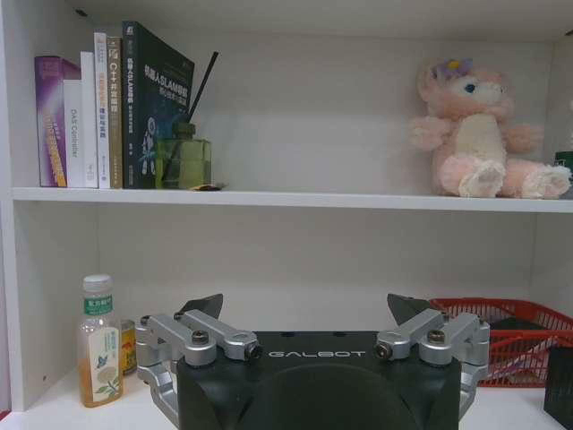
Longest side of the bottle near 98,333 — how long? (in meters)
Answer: Somewhere around 0.206 meters.
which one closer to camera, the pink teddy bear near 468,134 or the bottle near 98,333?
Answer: It looks like the bottle is nearer.
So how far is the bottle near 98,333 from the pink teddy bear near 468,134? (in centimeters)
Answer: Close to 71.3 centimeters.
